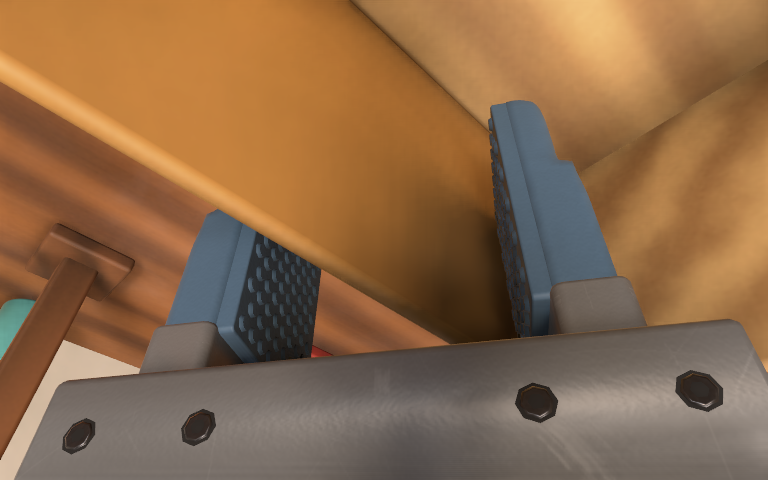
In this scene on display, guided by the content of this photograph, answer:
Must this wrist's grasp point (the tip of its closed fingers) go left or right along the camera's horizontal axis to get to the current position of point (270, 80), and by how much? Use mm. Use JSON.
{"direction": "left", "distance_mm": 24}

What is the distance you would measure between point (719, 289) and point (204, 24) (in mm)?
130

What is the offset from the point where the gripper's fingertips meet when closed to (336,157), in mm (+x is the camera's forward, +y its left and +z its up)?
(-31, 12, 2)

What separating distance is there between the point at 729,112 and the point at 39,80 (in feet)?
0.55

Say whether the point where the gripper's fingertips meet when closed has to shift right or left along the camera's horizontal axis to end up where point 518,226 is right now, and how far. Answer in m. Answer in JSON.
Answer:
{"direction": "right", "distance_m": 0.020}

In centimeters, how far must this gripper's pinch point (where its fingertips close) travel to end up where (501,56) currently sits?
5.4

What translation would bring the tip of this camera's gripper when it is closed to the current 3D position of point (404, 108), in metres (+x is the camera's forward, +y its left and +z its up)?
(0.003, -0.002, 0.020)

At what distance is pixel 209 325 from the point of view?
8.6 cm

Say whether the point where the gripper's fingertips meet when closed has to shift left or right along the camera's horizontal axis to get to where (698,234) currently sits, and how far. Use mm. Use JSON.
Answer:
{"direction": "right", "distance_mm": 81}

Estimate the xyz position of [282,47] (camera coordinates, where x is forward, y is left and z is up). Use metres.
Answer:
(0.105, 0.021, 0.039)

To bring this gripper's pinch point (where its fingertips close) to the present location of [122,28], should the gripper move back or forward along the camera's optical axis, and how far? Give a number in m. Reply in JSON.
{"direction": "back", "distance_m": 0.055}

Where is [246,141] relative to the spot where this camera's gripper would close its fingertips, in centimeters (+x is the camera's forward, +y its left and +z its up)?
(-4.7, 2.5, 0.1)

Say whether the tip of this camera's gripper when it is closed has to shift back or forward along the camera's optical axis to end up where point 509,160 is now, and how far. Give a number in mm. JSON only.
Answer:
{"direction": "back", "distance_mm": 31}

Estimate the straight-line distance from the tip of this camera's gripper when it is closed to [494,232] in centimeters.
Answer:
3.0

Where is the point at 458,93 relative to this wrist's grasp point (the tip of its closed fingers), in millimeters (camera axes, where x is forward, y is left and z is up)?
(30, -20, 31)

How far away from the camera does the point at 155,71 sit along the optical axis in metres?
0.08

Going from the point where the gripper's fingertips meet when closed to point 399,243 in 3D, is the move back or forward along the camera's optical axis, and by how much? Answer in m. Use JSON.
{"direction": "back", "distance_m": 0.029}

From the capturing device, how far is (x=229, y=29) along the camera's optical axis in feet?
0.31

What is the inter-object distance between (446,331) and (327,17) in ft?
0.27

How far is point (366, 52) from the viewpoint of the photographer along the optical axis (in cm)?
13.4
